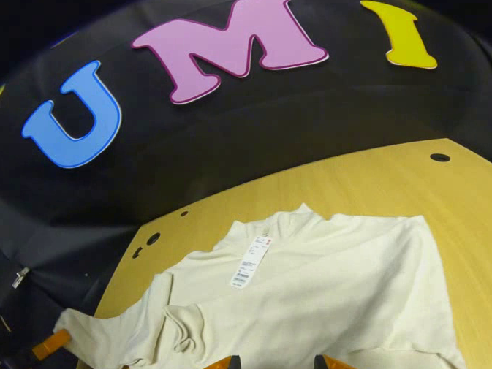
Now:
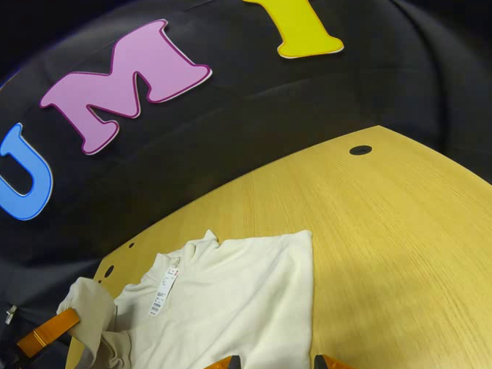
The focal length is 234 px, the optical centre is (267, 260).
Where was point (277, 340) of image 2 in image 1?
[420, 309]
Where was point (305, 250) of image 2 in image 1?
[428, 233]
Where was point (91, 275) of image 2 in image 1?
[128, 241]
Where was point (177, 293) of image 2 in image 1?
[273, 263]
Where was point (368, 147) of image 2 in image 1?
[446, 156]
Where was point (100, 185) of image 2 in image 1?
[172, 140]
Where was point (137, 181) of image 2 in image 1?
[216, 144]
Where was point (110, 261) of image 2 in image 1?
[153, 228]
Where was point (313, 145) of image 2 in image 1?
[392, 145]
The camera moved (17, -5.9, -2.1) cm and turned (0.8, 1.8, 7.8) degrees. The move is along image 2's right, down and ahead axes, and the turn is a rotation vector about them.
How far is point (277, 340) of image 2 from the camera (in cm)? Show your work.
Same point in image 1: (420, 309)
Lens distortion: too large to triangulate
Depth ≈ 25.5 cm
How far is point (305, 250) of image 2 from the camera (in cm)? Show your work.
Same point in image 1: (428, 233)
Lens distortion: too large to triangulate
Depth ≈ 32.0 cm
